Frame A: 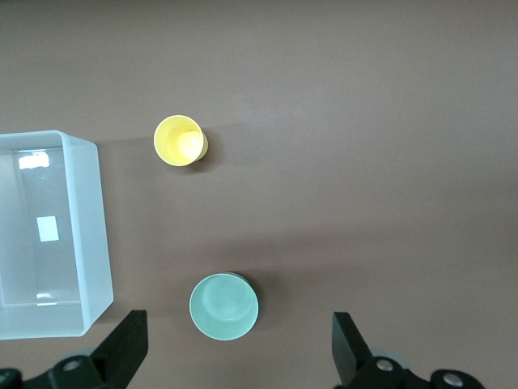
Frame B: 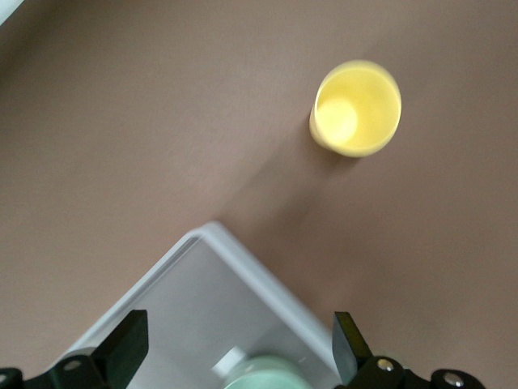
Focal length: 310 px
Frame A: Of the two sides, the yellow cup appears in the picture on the left.
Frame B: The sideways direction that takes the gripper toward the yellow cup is right.
